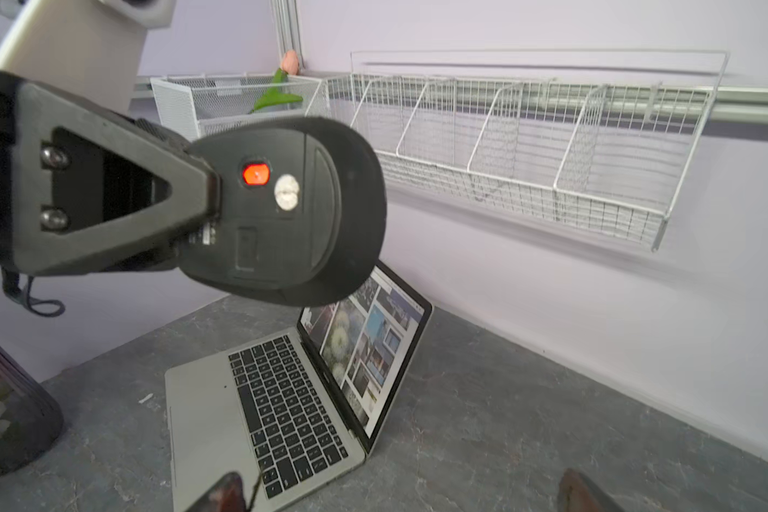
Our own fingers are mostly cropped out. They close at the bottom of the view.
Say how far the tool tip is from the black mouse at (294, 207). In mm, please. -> 82 millimeters
